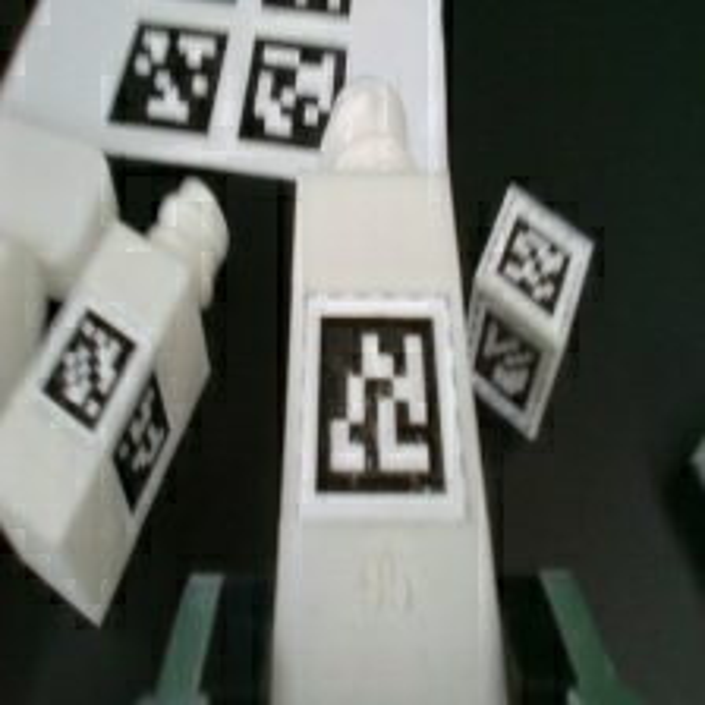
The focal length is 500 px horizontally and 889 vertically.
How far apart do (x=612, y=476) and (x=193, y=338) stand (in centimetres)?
14.9

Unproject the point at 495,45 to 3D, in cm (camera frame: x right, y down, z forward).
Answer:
(7.4, -9.1, 26.8)

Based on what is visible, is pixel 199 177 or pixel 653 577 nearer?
pixel 653 577

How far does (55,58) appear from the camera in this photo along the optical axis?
0.247m

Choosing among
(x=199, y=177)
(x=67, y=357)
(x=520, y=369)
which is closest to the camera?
(x=67, y=357)

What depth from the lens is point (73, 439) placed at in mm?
139

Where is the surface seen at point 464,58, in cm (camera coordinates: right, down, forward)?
(5.6, -8.5, 26.2)

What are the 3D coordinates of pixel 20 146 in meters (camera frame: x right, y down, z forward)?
(-0.129, -0.043, 0.190)

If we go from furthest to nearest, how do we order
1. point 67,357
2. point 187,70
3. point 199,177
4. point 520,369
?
1. point 187,70
2. point 199,177
3. point 520,369
4. point 67,357

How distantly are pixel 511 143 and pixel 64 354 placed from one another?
0.633ft

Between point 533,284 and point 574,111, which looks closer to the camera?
point 533,284

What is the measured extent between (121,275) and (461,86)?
17.0 centimetres

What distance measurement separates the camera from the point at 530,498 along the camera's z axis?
0.173 m

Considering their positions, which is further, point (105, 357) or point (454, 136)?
point (454, 136)

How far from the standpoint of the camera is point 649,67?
26.6 centimetres

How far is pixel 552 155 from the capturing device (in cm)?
23.7

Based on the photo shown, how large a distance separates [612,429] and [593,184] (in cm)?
7.7

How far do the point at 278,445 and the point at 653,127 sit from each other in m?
0.205

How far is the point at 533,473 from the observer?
0.176 m

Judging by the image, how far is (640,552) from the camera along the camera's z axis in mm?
168

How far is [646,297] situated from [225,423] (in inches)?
6.78

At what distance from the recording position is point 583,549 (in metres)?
0.167

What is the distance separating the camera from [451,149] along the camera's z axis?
235mm
